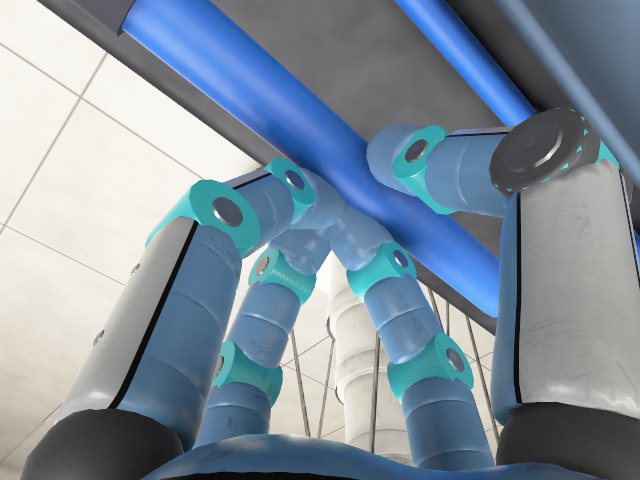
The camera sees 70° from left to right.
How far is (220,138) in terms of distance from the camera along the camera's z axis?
1.179 metres

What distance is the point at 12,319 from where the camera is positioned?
167.1 cm

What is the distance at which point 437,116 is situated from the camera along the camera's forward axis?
25.7 centimetres

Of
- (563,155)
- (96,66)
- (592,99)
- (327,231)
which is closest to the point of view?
(563,155)

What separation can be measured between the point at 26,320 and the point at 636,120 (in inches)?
76.24

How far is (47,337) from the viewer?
1742 millimetres

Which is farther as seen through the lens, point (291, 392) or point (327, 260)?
point (291, 392)

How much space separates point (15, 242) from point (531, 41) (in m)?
1.616

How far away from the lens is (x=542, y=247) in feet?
0.181

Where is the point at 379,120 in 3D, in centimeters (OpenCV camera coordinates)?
(3.4, -6.8, 25.9)

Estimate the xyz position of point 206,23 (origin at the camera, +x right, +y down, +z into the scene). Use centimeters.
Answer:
(-2.3, -4.3, 9.0)

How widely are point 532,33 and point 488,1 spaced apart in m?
0.050

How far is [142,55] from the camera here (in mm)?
235

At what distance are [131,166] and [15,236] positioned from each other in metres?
0.498

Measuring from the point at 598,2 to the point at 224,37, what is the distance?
0.203 metres

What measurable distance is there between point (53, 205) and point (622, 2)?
4.736 feet

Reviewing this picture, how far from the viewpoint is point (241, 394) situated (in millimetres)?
101

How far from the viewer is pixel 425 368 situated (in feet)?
0.338

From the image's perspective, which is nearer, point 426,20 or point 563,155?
point 563,155

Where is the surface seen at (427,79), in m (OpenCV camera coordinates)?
(0.058, -0.086, 0.243)

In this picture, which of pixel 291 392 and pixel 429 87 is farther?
pixel 291 392

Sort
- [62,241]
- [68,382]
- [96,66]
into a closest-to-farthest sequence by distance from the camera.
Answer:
[96,66] → [62,241] → [68,382]

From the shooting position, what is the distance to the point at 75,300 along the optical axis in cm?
160.0
